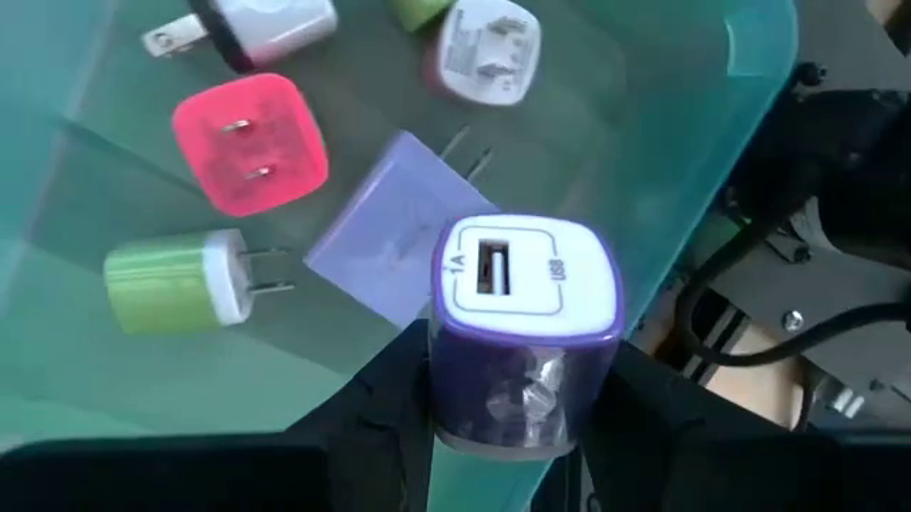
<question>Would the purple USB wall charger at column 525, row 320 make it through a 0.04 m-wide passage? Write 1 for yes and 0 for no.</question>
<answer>1</answer>
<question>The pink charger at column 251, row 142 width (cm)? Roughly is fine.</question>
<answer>Something like 4 cm.</answer>
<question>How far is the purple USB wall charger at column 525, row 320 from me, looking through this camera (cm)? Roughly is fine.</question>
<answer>Estimated at 7 cm.</answer>
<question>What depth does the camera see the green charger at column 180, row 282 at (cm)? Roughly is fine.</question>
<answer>14 cm or so.</answer>
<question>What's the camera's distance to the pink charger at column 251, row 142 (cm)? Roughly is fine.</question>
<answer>Roughly 13 cm.</answer>
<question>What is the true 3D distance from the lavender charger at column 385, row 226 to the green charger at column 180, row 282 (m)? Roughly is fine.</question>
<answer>Looks like 0.06 m.</answer>
